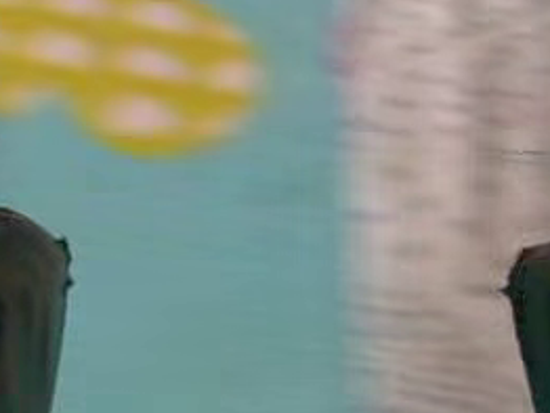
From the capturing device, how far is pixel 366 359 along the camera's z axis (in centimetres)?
20.9

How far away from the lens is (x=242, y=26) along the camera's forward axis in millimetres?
300

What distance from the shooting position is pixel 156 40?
28.5 cm

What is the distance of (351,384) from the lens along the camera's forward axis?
20.3cm

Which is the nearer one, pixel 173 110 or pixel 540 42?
pixel 173 110

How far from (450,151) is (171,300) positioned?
0.371 ft

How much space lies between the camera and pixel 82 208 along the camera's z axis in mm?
226

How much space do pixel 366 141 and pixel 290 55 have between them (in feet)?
0.144

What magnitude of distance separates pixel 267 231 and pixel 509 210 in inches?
3.08

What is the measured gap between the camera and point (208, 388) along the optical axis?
0.193 m

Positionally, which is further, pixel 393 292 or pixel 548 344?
pixel 393 292

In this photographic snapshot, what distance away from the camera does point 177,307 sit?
0.208m

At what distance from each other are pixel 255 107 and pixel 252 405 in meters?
0.108

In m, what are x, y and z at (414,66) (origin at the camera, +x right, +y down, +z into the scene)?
(0.049, -0.049, 0.308)

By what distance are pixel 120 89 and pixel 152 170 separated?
3.8 cm

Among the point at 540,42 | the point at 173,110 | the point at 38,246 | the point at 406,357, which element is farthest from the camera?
the point at 540,42

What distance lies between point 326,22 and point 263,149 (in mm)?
79

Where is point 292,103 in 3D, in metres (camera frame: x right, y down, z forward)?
(0.005, -0.032, 0.274)

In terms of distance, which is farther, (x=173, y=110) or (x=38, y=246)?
(x=173, y=110)

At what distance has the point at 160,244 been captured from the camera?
222 mm

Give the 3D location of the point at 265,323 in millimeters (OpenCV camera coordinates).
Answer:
(-3, 29, 210)

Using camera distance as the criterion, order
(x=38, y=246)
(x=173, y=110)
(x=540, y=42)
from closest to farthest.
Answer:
(x=38, y=246) → (x=173, y=110) → (x=540, y=42)

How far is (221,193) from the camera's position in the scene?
24.0 cm
